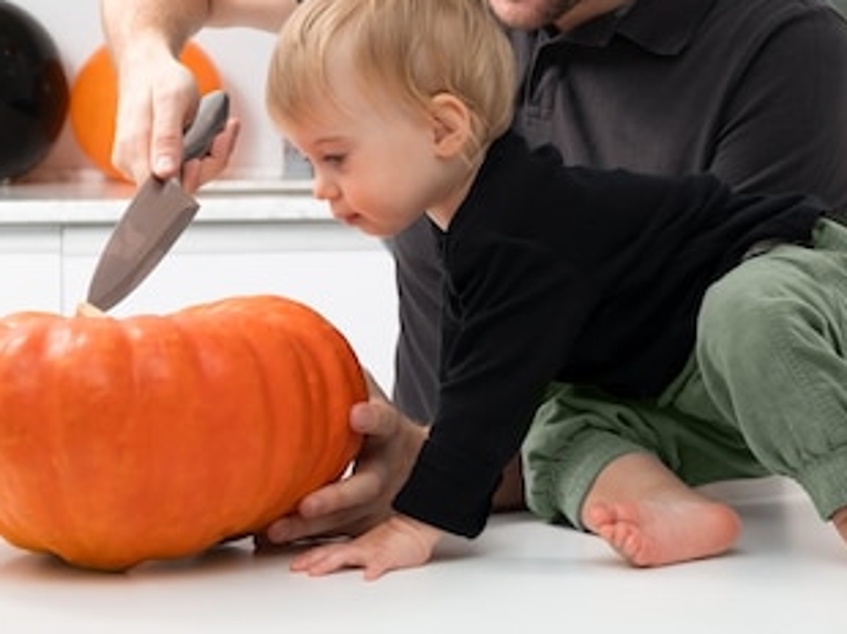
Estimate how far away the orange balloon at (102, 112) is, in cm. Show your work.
Endpoints: (82, 154), (196, 42)
Real size: about 23.9 cm
Size in the image = sqrt((196 - 82)^2 + (154 - 42)^2) = 160 px
Focal length: about 2410 px
Distance = focal length * real size / size in the image = 2410 * 23.9 / 160 = 360.0 cm
